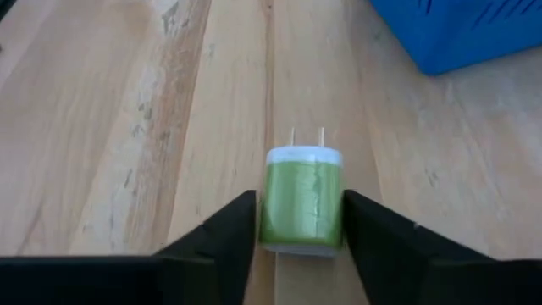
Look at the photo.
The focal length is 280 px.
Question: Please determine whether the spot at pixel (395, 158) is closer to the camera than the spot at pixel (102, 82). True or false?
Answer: true

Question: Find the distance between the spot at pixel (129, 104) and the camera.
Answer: 0.163 m

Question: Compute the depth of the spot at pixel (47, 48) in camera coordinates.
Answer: 0.203 m

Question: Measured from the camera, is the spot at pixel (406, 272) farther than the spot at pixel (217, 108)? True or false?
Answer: false

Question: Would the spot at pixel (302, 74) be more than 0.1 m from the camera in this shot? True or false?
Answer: true

